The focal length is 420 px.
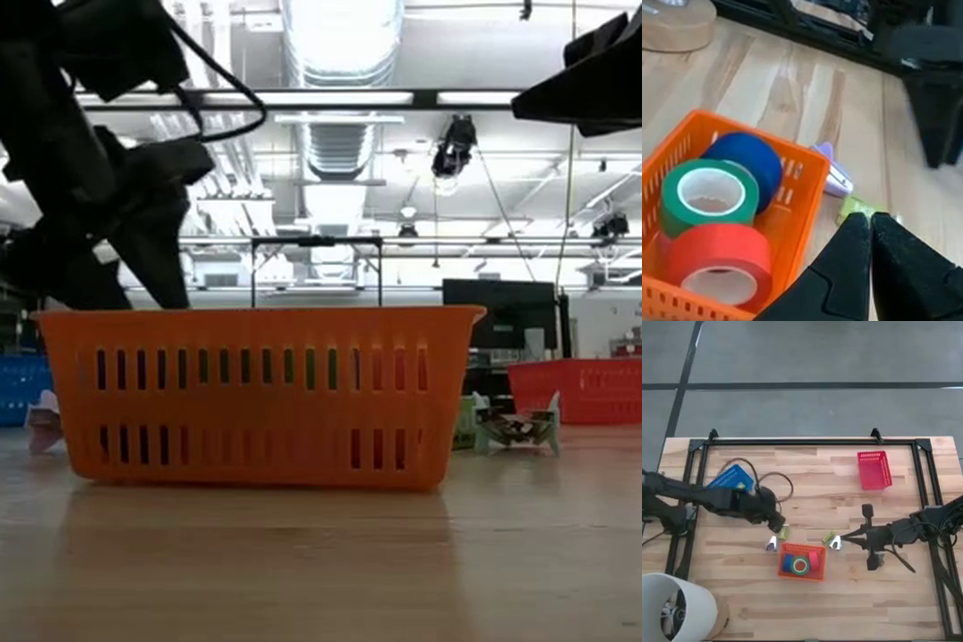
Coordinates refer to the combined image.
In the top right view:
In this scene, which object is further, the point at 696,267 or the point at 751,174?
the point at 751,174

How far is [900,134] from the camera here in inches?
19.52

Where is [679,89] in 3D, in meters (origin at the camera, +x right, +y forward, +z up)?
(-0.125, 0.442, 0.072)

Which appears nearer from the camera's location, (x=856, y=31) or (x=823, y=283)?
(x=823, y=283)

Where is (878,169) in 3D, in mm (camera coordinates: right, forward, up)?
(79, 432, -9)

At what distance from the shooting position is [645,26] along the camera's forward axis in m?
0.468

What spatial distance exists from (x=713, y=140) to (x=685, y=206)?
0.085 m

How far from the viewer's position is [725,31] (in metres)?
0.573

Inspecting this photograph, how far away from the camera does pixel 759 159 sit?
0.305 meters

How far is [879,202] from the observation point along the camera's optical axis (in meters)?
0.392

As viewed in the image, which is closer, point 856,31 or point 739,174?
point 739,174

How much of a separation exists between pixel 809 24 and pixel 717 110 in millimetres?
251

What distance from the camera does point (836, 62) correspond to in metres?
0.598

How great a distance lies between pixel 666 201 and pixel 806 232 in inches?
3.41

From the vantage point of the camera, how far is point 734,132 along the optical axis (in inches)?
12.51

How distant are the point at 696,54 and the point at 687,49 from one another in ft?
0.037

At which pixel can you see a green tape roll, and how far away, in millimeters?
[706, 197], 279 millimeters

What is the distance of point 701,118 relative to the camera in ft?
1.069
